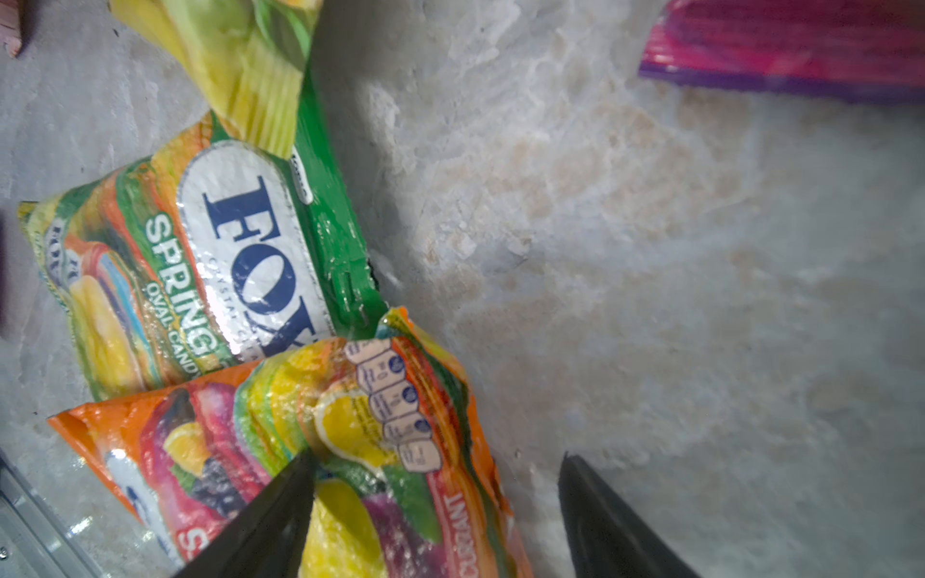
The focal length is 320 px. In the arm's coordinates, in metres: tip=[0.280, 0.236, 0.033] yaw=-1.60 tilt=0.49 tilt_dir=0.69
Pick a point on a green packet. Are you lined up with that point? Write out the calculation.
Green packet: at (204, 266)
Where the gripper would land: (434, 474)
Error right in the picture ~ -0.073 m
Error up in the picture ~ 0.057 m
Picture right, in the arm's axes = (cos(yaw), sin(yaw)) = (cos(-1.60), sin(-1.60)) = (-0.029, -1.000)
Picture up, in the arm's axes = (-sin(yaw), cos(yaw)) = (1.000, -0.029)
Move = error right * picture right + error up * picture up = -0.073 * (-0.029, -1.000) + 0.057 * (1.000, -0.029) = (0.059, 0.071) m
Target = tip + move = (0.280, 0.236) + (0.059, 0.071) = (0.339, 0.307) m
Length of the move = sqrt(0.059**2 + 0.071**2) = 0.092 m
Lined up (within 0.02 m)? 0.092 >= 0.02, so no
